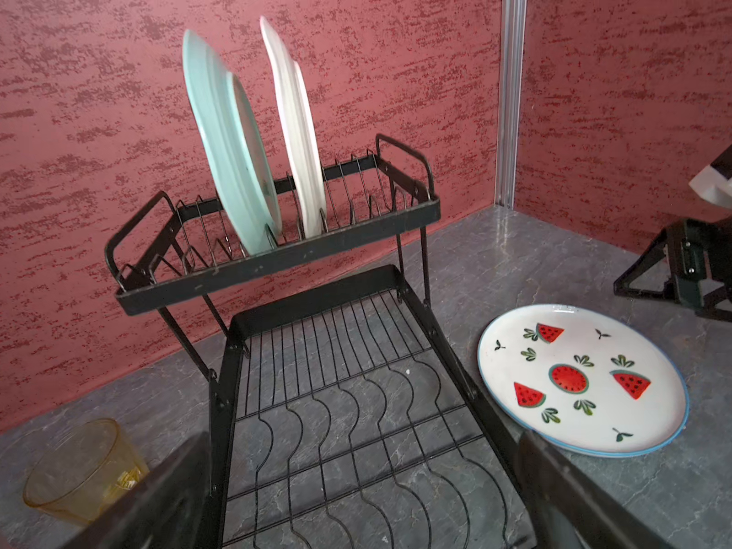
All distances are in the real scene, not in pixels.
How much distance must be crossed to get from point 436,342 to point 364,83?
43.8 centimetres

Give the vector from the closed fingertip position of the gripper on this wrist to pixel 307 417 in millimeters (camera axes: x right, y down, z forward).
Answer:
(-71, 115, 287)

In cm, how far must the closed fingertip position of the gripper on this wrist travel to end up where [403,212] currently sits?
18.8

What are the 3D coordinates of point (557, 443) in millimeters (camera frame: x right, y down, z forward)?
(189, 156, 308)

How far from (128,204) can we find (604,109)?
0.82 m

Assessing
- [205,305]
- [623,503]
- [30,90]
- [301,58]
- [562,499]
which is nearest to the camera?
[562,499]

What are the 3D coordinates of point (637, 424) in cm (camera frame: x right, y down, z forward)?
(27.7, 14.3, 31.9)

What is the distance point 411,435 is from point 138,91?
547mm

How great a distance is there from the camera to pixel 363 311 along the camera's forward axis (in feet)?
1.71

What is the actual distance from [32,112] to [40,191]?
0.308 feet

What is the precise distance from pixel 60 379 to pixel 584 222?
3.426ft

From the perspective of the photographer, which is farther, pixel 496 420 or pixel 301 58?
pixel 301 58

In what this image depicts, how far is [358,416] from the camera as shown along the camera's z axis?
1.213ft

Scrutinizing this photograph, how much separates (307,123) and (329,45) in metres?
0.35

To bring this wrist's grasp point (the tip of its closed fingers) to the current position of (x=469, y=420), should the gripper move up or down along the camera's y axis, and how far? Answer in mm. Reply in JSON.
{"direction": "down", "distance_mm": 107}

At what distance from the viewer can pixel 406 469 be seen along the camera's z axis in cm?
30.6

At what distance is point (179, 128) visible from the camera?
17.89 inches

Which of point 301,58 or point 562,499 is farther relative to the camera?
point 301,58

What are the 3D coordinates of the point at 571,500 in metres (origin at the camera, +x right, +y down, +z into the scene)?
(0.046, 0.048, 0.070)

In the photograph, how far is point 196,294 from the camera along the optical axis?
235 millimetres

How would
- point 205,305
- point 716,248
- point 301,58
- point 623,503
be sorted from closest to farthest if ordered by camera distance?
point 716,248 → point 623,503 → point 301,58 → point 205,305

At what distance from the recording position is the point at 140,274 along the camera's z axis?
0.26 meters

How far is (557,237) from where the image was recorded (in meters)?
0.62

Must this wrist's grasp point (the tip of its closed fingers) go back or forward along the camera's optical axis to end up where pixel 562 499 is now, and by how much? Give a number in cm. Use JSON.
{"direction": "back", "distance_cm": 2.1}

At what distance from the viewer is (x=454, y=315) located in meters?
0.50

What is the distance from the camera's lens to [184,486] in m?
0.08
